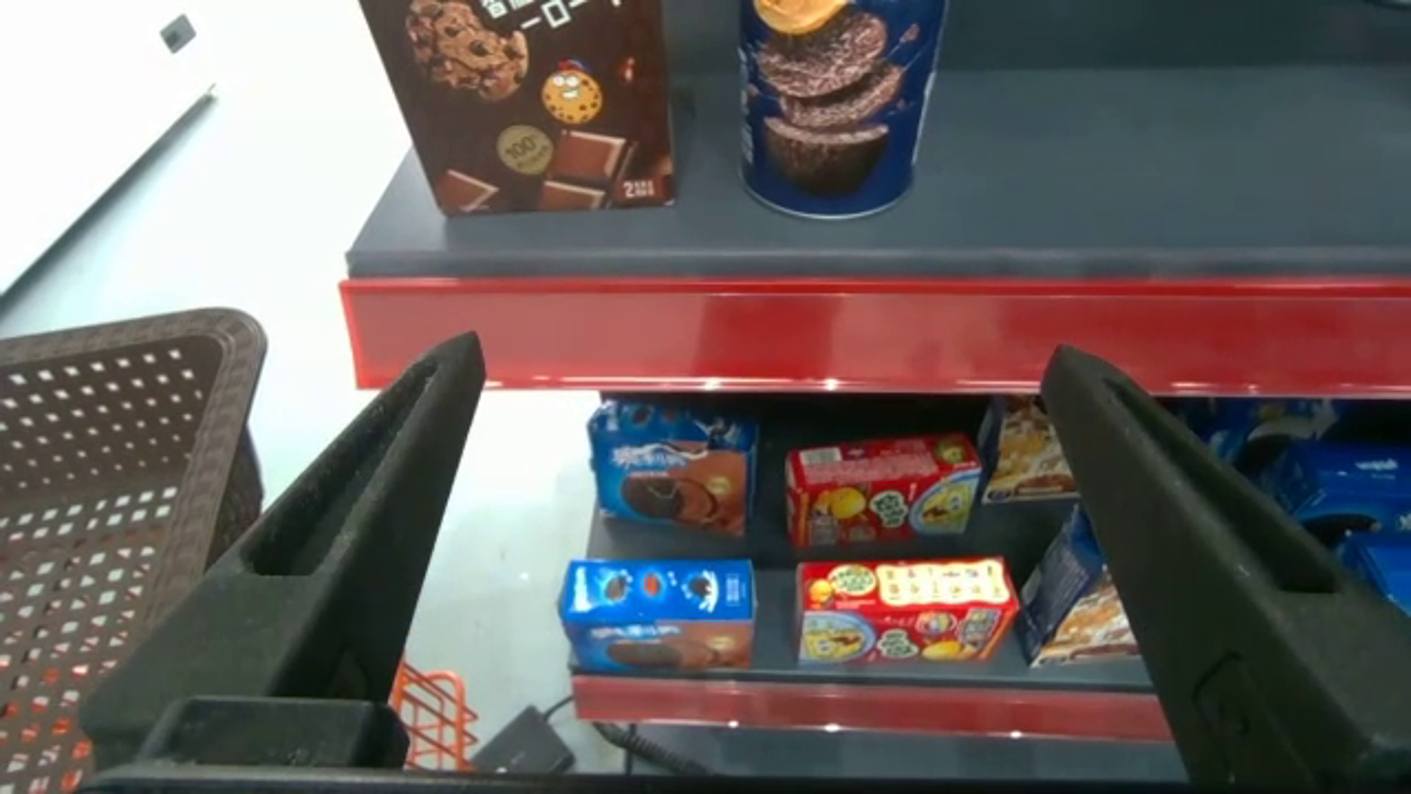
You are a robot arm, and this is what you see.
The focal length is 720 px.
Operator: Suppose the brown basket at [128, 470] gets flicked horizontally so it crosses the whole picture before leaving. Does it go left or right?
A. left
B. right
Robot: B.
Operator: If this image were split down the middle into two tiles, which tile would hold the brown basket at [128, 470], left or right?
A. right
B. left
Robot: B.
